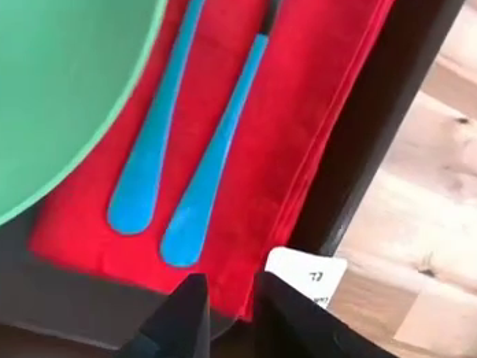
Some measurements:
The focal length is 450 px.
- how much do we shift the wrist sideways to center the fingers on the small white tag
- Right by 52 millimeters.
- How far should you strafe to line up with the blue handle at x=187, y=228?
- Left by 9 millimeters.
- Depth to the blue handle at x=187, y=228, please.
- 209 millimeters.
